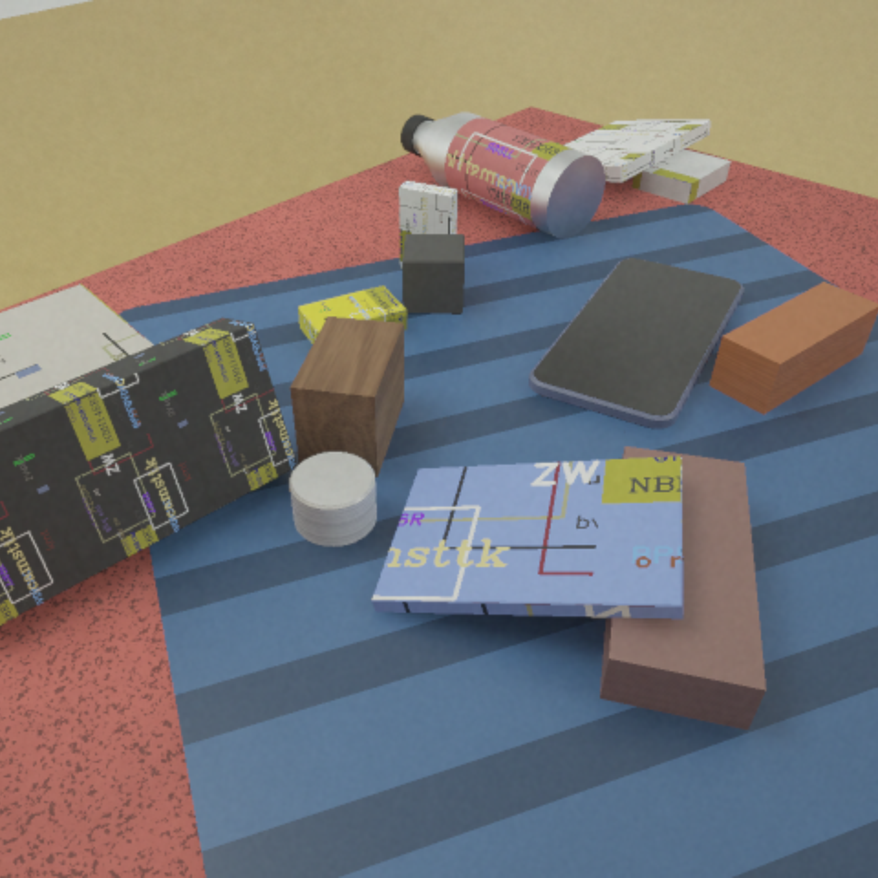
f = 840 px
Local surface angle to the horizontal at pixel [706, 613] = 0°
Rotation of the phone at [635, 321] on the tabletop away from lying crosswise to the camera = 62°
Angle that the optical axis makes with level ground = 39°
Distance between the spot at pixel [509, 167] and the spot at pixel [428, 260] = 13.1 centimetres
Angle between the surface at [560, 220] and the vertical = 0°
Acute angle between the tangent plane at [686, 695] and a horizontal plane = 90°
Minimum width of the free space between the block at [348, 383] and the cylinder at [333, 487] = 1.2 centimetres
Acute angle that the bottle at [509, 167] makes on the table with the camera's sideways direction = 49°
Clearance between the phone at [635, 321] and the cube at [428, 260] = 6.2 centimetres
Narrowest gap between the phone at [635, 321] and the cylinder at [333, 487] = 11.7 centimetres
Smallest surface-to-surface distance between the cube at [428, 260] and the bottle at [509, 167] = 7.5 centimetres
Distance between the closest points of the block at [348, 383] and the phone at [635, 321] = 6.6 centimetres
